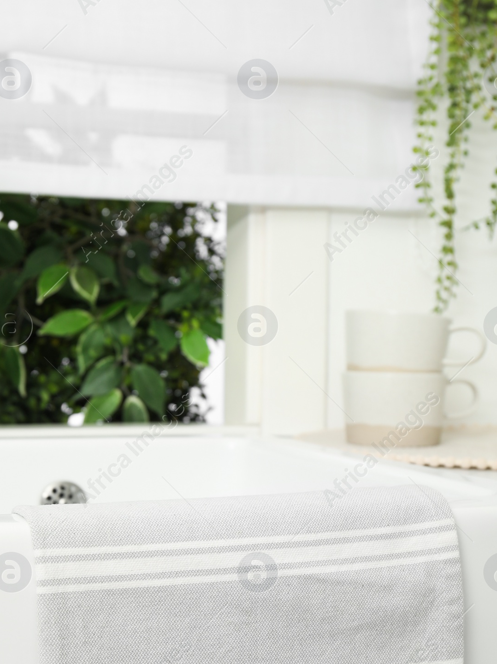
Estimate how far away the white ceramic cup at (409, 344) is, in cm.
98.3
